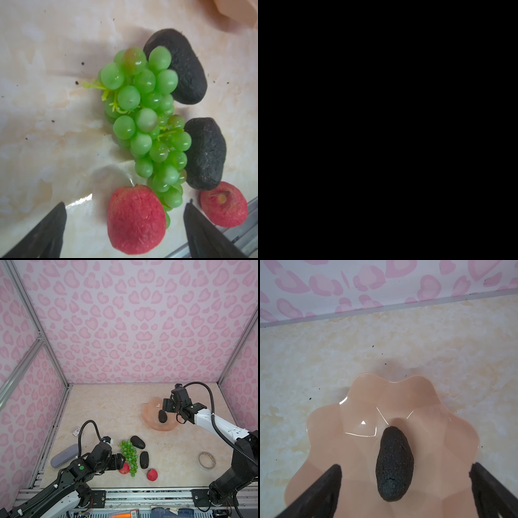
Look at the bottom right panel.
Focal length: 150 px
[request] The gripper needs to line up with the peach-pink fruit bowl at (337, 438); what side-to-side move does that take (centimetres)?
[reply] left by 10.7 cm
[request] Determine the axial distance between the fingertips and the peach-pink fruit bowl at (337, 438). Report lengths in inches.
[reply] 4.6 in
